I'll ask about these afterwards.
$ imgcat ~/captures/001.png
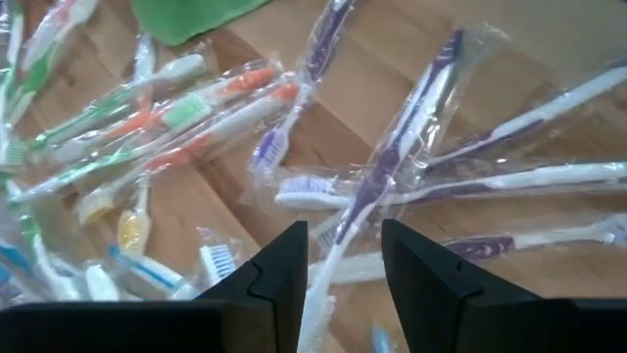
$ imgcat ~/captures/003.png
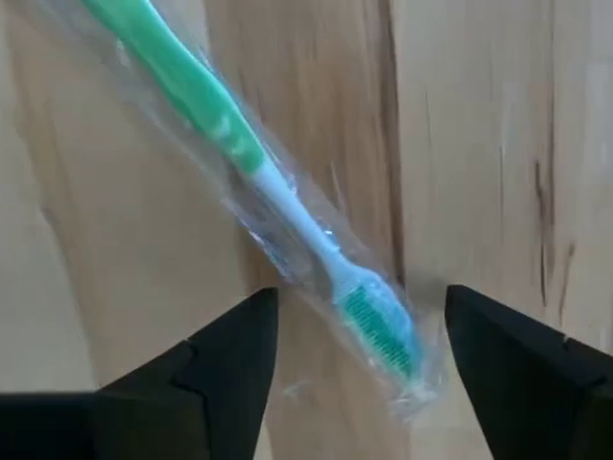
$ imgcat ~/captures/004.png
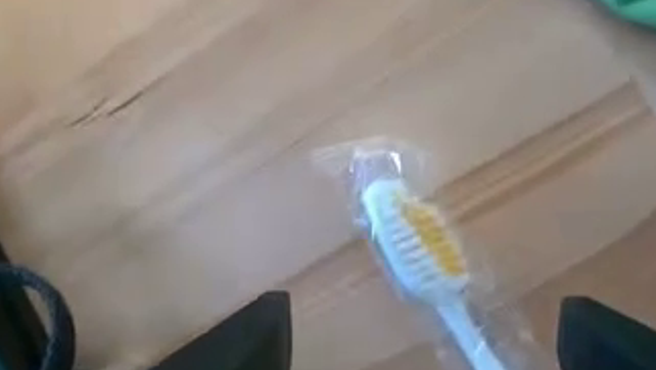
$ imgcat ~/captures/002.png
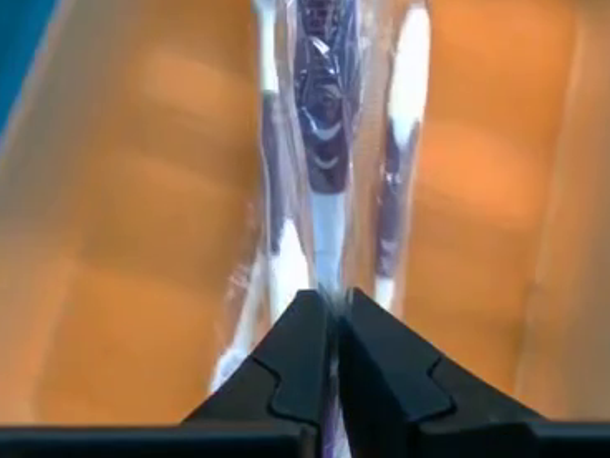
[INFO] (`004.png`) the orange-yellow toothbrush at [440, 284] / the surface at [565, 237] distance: 0.031m
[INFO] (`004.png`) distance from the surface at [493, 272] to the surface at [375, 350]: 0.035m
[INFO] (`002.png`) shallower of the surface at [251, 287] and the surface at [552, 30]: The surface at [251, 287]
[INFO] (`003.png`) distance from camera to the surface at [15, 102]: 0.106m
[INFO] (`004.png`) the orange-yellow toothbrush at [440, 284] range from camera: 0.159m
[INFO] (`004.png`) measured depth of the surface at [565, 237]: 0.152m
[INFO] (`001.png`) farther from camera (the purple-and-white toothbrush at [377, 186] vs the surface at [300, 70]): The surface at [300, 70]
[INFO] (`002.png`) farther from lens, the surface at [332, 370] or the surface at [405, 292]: The surface at [405, 292]
